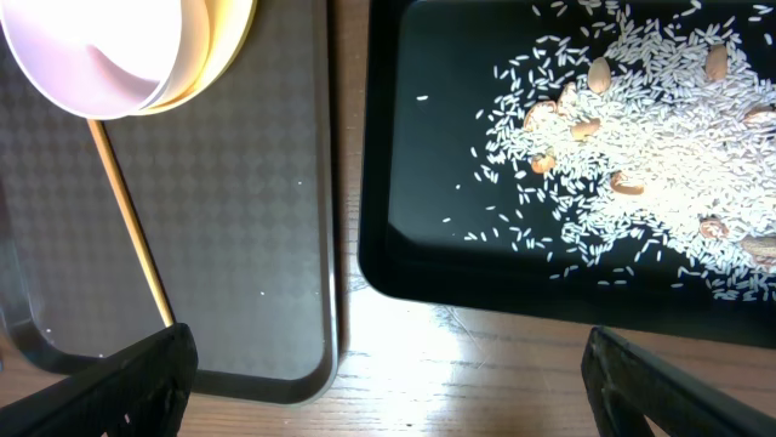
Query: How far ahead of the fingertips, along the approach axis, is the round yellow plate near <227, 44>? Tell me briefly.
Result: The round yellow plate: 0.187 m.
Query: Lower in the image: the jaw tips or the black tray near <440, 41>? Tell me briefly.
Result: In the image, the jaw tips appear lower than the black tray near <440, 41>.
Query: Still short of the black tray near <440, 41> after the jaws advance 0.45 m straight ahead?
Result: Nope
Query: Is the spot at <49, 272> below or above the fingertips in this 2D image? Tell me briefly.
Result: The spot at <49, 272> appears above the fingertips in the 2D image.
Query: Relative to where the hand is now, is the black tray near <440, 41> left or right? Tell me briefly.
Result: Easy: right.
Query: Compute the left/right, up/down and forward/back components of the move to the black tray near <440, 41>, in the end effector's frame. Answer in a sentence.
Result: Shift 0.033 m to the right, 0.069 m up and 0.186 m forward.
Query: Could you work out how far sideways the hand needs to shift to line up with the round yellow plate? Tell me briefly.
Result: Something like 0.097 m to the left.
